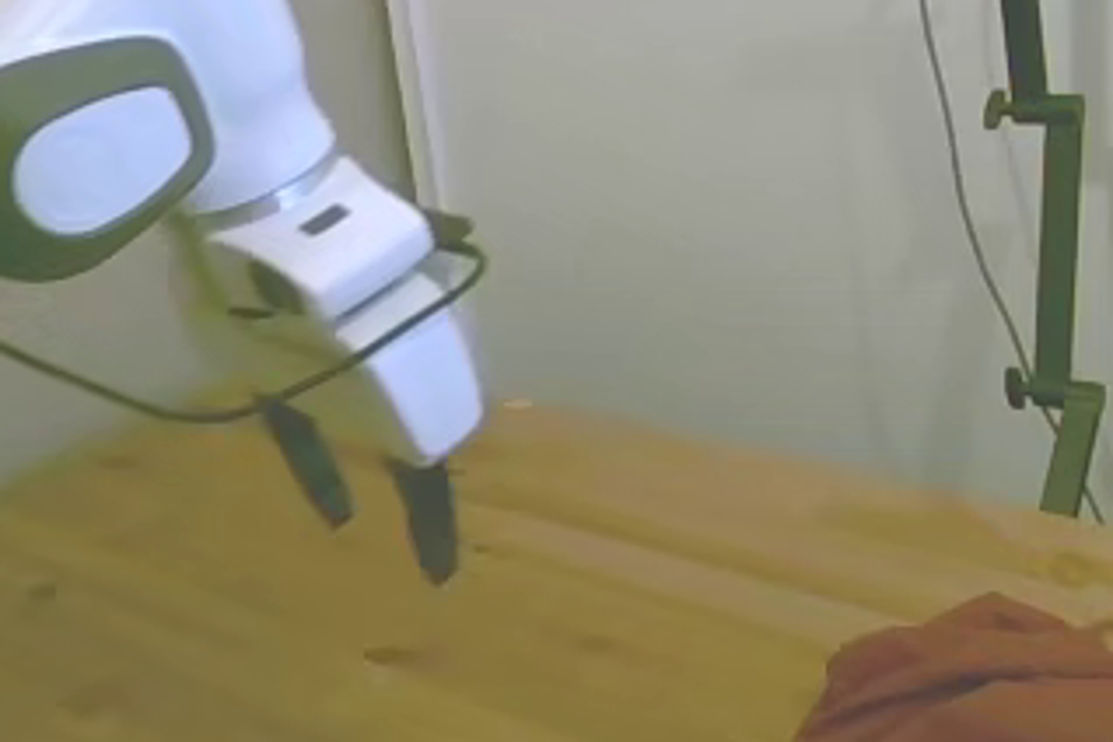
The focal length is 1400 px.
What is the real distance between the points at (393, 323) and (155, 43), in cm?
14.7
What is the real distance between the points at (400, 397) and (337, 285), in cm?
5.5
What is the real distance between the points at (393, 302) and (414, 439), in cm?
5.9
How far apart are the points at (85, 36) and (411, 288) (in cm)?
16.5
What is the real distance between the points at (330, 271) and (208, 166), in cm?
6.4
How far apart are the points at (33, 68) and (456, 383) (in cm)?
21.3
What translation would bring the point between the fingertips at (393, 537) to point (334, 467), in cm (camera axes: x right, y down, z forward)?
-3.3, -3.2, 1.9
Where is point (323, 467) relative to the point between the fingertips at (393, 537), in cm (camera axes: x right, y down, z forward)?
-3.7, -3.3, 1.4
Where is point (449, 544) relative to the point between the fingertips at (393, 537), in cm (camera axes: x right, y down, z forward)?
3.0, -0.7, -4.2
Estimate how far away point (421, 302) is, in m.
0.584
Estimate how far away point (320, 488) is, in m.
0.729
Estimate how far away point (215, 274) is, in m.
0.602
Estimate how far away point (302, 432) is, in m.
0.716
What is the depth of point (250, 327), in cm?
66.9
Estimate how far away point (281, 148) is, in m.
0.587
